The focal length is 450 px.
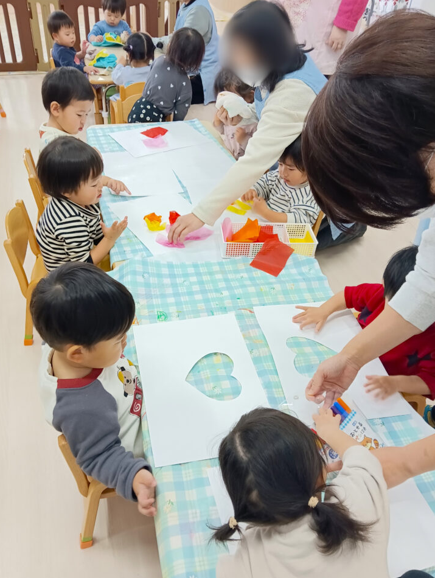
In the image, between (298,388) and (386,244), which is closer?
(298,388)

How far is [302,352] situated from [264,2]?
1047 millimetres

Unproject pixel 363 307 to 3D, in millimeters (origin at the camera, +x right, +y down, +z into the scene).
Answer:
(419, 54, 1288)

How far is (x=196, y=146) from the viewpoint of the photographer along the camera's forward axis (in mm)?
2023

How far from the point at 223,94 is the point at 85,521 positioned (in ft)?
5.68

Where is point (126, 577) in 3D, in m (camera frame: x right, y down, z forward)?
(-0.25, 0.80, 1.23)

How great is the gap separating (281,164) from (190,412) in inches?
39.8

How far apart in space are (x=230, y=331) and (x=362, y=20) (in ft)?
11.3

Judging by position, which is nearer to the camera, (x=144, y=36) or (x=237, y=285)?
(x=237, y=285)

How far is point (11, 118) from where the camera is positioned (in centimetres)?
353

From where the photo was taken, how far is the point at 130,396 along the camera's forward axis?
1.02 metres

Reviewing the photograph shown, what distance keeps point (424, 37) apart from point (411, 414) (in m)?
0.76

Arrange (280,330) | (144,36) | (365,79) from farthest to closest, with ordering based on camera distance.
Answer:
(144,36) > (280,330) > (365,79)

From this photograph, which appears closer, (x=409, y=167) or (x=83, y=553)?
(x=409, y=167)

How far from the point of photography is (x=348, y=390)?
40.9 inches

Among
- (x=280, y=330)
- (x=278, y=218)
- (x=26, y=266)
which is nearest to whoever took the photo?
(x=280, y=330)

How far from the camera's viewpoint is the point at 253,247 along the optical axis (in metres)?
1.41

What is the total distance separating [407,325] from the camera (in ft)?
3.26

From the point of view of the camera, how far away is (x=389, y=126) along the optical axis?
1.90ft

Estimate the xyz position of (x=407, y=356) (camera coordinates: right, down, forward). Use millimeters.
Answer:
(530, 189, 1251)

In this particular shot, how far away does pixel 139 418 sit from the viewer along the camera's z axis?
40.1 inches

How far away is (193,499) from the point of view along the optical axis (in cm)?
82

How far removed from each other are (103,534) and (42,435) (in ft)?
1.38
